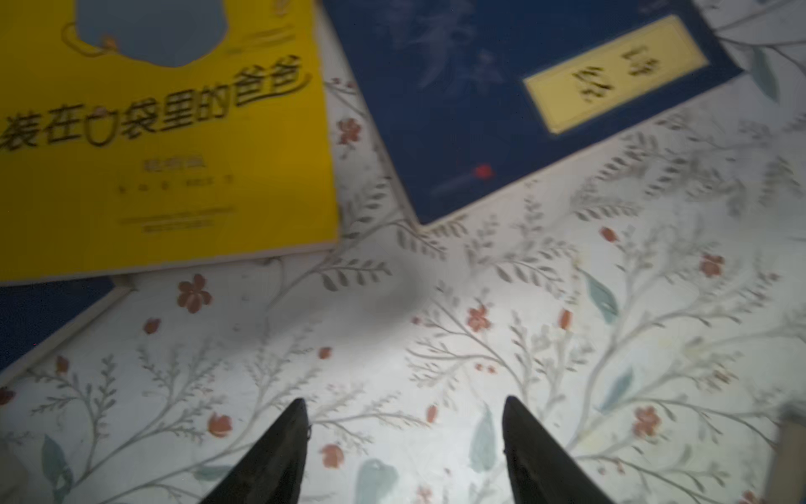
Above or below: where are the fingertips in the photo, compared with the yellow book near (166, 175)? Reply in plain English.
The fingertips appear below the yellow book near (166, 175) in the photo.
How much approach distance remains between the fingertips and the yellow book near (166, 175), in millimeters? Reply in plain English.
Depth-wise, along the approach, the yellow book near (166, 175) lies in front of the fingers by 60 mm.
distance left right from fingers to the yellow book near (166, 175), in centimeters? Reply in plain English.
To line the gripper up with the yellow book near (166, 175), it needs to move 10.2 cm left.
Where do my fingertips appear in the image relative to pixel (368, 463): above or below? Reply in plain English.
In the image, the fingertips are above pixel (368, 463).
